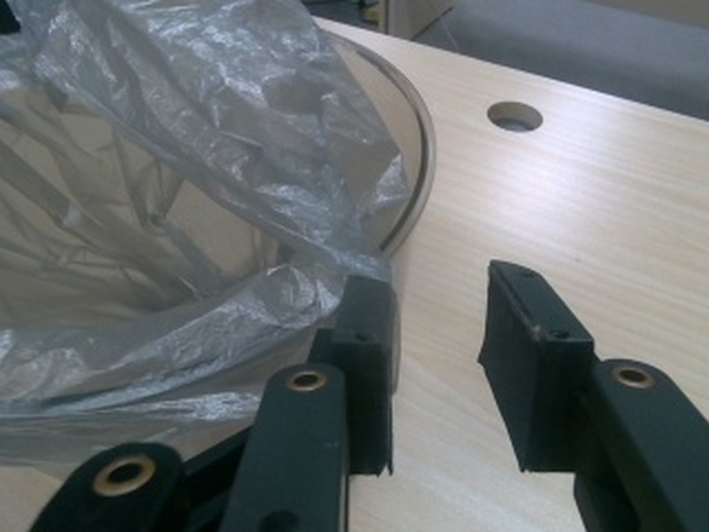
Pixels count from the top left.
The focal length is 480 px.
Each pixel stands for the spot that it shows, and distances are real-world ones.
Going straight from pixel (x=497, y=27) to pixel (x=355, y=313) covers 227cm.
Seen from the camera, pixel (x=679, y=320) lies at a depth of 28cm.
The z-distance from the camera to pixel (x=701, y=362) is 26cm.
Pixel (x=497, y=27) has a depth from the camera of 201cm.
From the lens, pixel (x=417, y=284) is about 30cm away.
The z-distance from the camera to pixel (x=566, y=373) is 7cm.
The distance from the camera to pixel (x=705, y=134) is 40cm.
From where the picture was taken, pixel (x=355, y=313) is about 8cm away.
